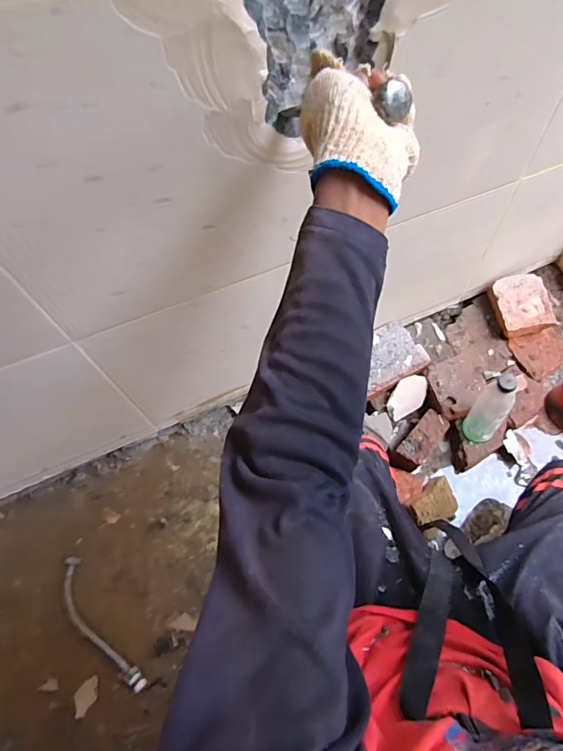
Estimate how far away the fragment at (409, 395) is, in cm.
88.8
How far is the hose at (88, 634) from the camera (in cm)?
75.4
